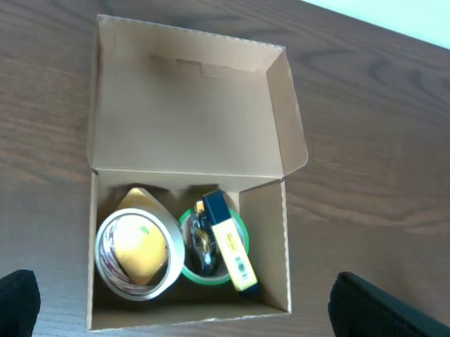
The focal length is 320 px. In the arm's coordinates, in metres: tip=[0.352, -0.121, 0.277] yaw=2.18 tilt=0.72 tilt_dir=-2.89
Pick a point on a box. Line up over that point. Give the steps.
Box: at (195, 131)
Where the gripper would land: (114, 257)
Error right in the image ≈ 0.072 m
Error up in the image ≈ 0.121 m
Image right, in the arm's axes = (cos(yaw), sin(yaw)) = (cos(2.18), sin(2.18)) = (-0.572, 0.820)
Image up, in the arm's axes = (-sin(yaw), cos(yaw)) = (-0.820, -0.572)
Move = error right · image right + error up · image up = 0.072 · (-0.572, 0.820) + 0.121 · (-0.820, -0.572) = (-0.140, -0.010) m
Goal = tip + move = (0.352, -0.121) + (-0.140, -0.010) = (0.212, -0.131) m
Distance to move = √((-0.140)² + (-0.010)²) = 0.140 m
Lined up before the move (within 0.02 m)? 0.140 ≥ 0.02, so no
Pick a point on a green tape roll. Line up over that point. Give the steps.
Green tape roll: at (206, 281)
Where the gripper would land: (114, 257)
Error right in the image ≈ 0.102 m
Error up in the image ≈ -0.027 m
Image right, in the arm's axes = (cos(yaw), sin(yaw)) = (cos(2.18), sin(2.18)) = (-0.572, 0.820)
Image up, in the arm's axes = (-sin(yaw), cos(yaw)) = (-0.820, -0.572)
Move = error right · image right + error up · image up = 0.102 · (-0.572, 0.820) + (-0.027) · (-0.820, -0.572) = (-0.036, 0.099) m
Goal = tip + move = (0.352, -0.121) + (-0.036, 0.099) = (0.316, -0.022) m
Distance to move = √((-0.036)² + 0.099²) = 0.105 m
Lined up before the move (within 0.02 m)? 0.105 ≥ 0.02, so no
